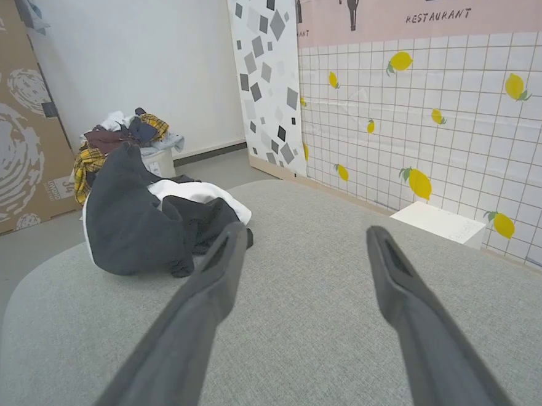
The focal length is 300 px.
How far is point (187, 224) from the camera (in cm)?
36.2
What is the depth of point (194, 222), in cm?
37.0
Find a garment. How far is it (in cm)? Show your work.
Position in the image: (146, 231)
Endpoints: (91, 190), (196, 253)
Size in pixels = √((196 − 91)² + (253 − 190)²) = 122 px
Real size ≈ 14.7 cm
Depth = focal length × real size ÷ size in pixels = 300 × 14.7 ÷ 122 = 36.1 cm
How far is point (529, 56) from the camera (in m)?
0.613
